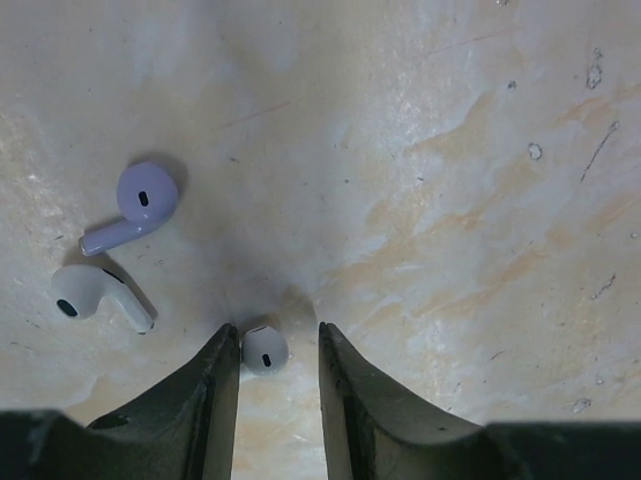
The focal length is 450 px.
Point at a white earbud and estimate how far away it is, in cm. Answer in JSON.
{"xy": [265, 351], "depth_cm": 14.3}
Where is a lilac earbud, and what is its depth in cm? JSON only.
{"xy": [147, 189], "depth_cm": 11.4}
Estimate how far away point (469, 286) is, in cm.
15.8
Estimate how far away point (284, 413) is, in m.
0.175
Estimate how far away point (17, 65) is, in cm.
10.5
